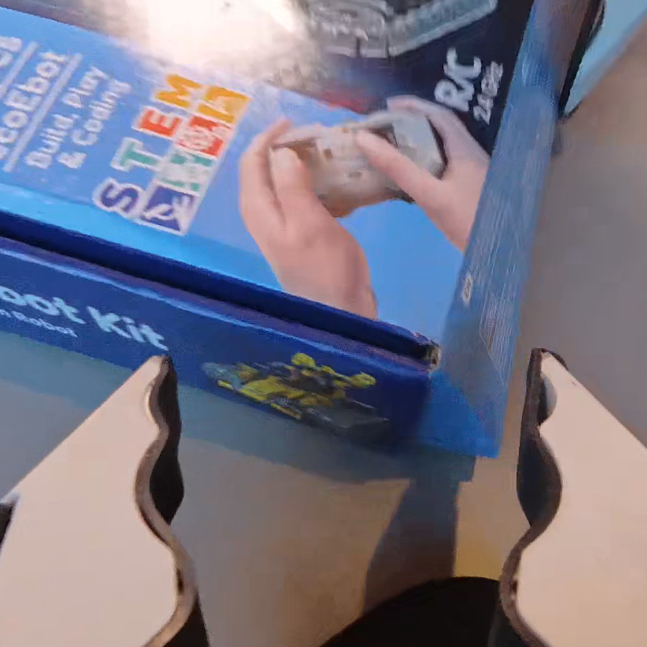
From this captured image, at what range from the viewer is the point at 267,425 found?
0.634 ft

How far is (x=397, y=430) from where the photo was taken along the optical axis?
0.557 feet

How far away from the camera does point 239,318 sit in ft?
0.481

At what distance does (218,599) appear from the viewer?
0.539 feet

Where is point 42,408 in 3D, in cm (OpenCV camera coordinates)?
(-9.3, 3.1, 19.8)

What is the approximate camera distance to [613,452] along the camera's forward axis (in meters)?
0.095

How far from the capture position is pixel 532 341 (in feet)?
0.688

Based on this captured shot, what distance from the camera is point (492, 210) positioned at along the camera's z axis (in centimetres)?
16.7

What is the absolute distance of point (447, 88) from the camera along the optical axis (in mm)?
179

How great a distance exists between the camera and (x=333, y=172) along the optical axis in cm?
16.0

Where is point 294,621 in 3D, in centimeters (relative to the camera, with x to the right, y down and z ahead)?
(-0.8, 8.9, 16.0)
